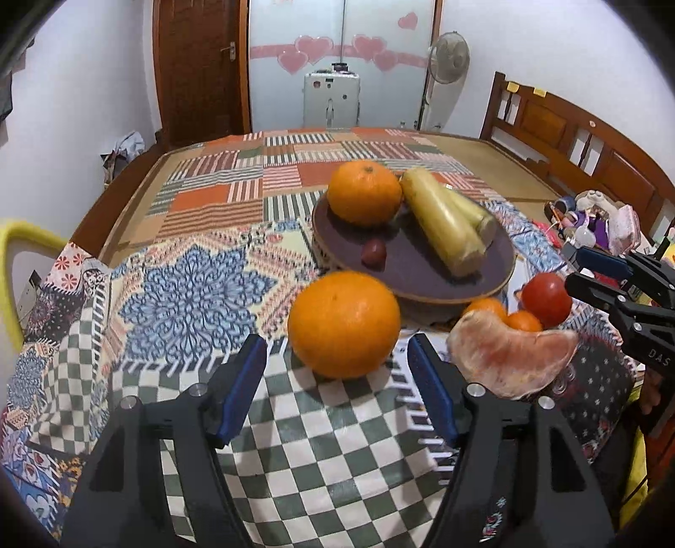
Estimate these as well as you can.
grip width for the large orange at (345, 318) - 6 cm.
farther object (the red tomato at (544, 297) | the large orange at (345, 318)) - The red tomato.
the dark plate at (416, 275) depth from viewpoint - 20 cm.
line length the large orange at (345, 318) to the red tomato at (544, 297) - 16 cm.
